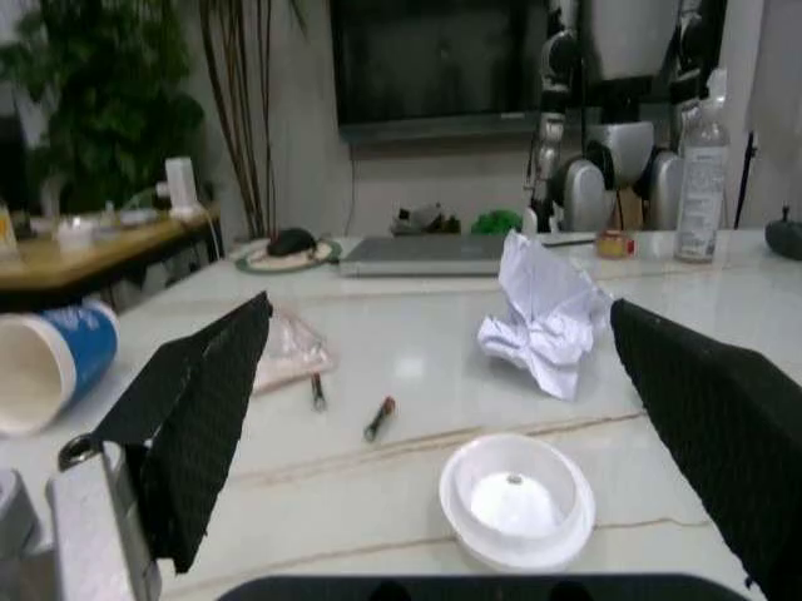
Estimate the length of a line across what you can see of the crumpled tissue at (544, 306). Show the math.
Actual span: about 11.9 cm
Opposite edges: (517, 366), (565, 260)
Span in pixels = sqrt((565 - 517)^2 + (366 - 260)^2) = 116 px
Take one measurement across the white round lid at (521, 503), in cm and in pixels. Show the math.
Actual span: about 9.5 cm
Opposite edges: (441, 503), (594, 503)
Span in pixels = 594 - 441 = 153 px
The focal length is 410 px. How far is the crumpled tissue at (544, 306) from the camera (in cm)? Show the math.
Depth = focal length * actual span / span in pixels = 410 * 11.9 / 116 = 42.1 cm
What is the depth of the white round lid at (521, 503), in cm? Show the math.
Depth = focal length * actual span / span in pixels = 410 * 9.5 / 153 = 25.5 cm
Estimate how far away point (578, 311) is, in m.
0.422
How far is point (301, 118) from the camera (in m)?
2.556
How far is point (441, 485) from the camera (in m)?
0.258
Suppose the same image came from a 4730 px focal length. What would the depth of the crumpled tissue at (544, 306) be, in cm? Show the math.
Depth = focal length * actual span / span in pixels = 4730 * 11.9 / 116 = 485.2 cm
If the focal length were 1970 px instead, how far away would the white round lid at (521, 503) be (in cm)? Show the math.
Depth = focal length * actual span / span in pixels = 1970 * 9.5 / 153 = 122.3 cm
